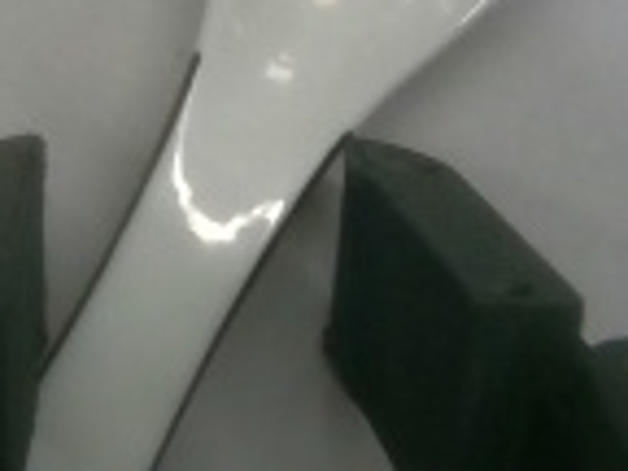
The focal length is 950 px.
From where this photo was taken, how far away is pixel (194,150)? Answer in cm. Round it. Leave out the unit.

10

So how far away from us is pixel (159,381) in this picture? Answer in cm. Round it. Leave out the unit.

10

I'd like the distance from the camera to pixel (586,220). Answer in cm. Round it. Leave out the unit.

12

Who's closer to the camera, pixel (499,50) or pixel (76,442)?

pixel (76,442)

Report the depth value at pixel (76,228). Answer in cm. Round it. Leave out the unit.

11

Report the point-to-point distance between pixel (499,50) and pixel (76,228). Answer in cm. Round it. Leave out the unit.

6

